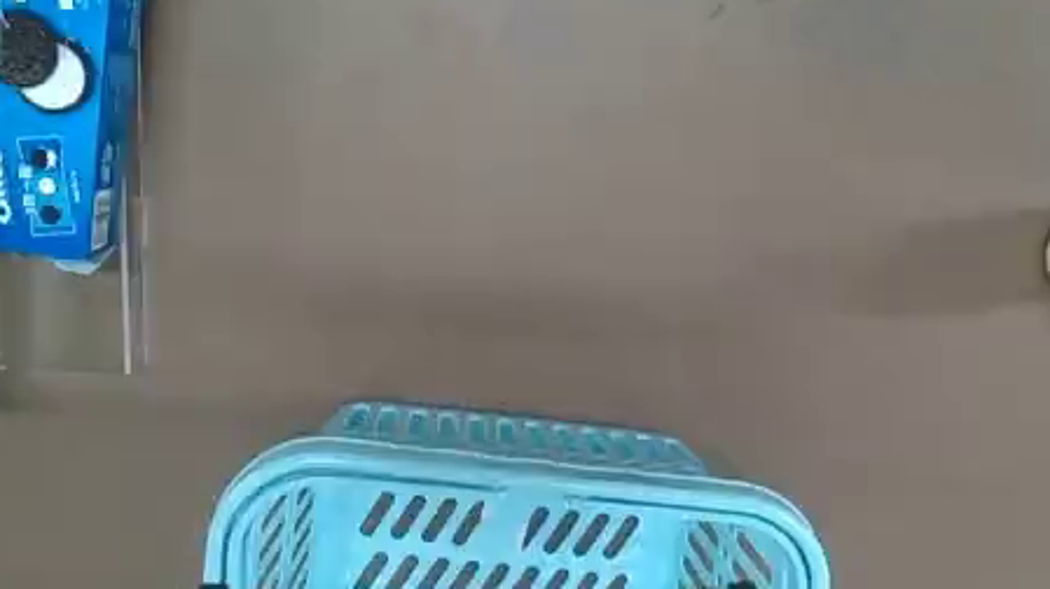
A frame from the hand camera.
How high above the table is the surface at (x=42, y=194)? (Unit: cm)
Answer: 8.5
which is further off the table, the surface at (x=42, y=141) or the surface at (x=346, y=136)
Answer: surface at (x=42, y=141)
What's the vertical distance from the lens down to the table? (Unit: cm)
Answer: 59.2
